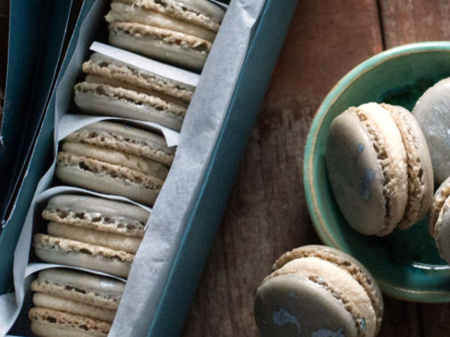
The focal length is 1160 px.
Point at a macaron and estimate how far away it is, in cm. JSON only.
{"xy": [379, 168], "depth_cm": 38.1}
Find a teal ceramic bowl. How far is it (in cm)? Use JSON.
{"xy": [403, 88], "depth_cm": 41.6}
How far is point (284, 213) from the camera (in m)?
0.43
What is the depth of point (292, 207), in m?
0.43
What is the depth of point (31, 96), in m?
0.41
